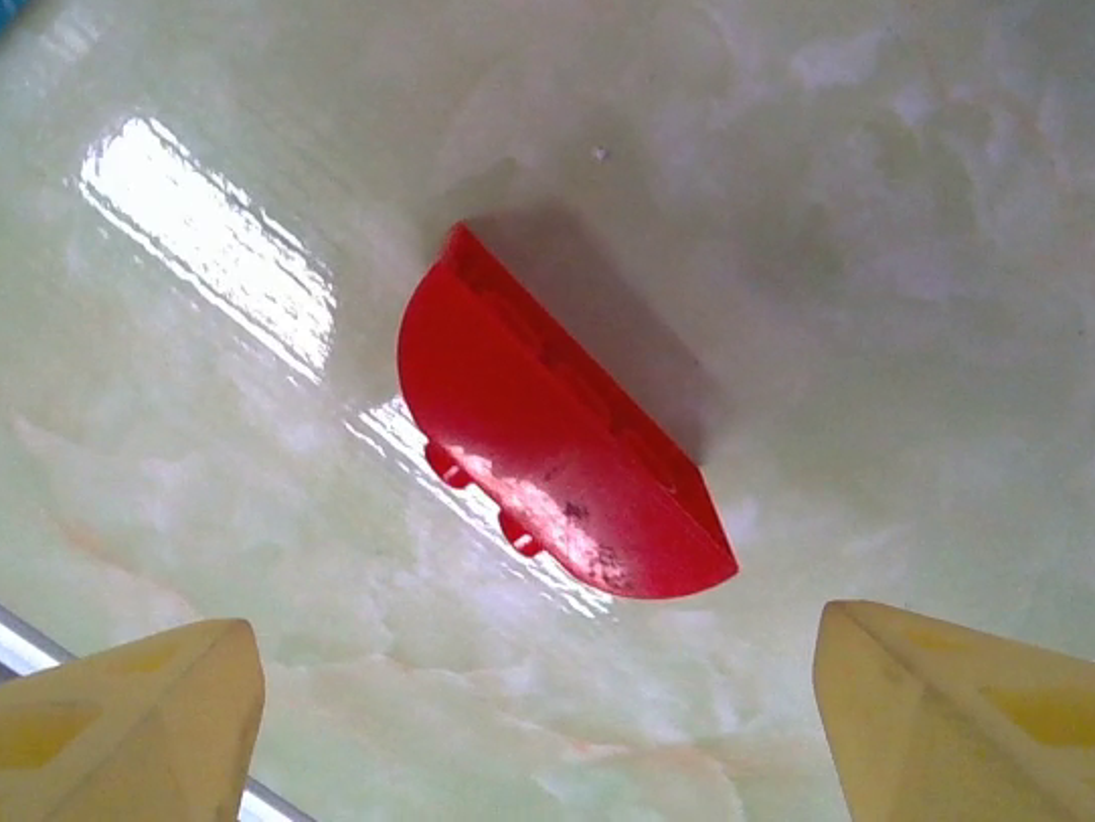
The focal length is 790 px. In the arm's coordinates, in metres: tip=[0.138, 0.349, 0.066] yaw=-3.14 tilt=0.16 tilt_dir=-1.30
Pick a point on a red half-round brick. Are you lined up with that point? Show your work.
Red half-round brick: at (557, 448)
Going straight down, the gripper lands at: (541, 543)
Error right in the image ~ 0.002 m
Error up in the image ~ 0.016 m
Image right, in the arm's axes = (cos(yaw), sin(yaw)) = (cos(-3.14), sin(-3.14)) = (-1.000, -0.002)
Image up, in the arm's axes = (-sin(yaw), cos(yaw)) = (0.002, -1.000)
Move = error right * image right + error up * image up = 0.002 * (-1.000, -0.002) + 0.016 * (0.002, -1.000) = (-0.002, -0.016) m
New position = tip + move = (0.138, 0.349) + (-0.002, -0.016) = (0.136, 0.333) m
Length of the move = sqrt((-0.002)**2 + (-0.016)**2) = 0.016 m
Lined up (within 0.02 m)? 0.016 < 0.02, so yes
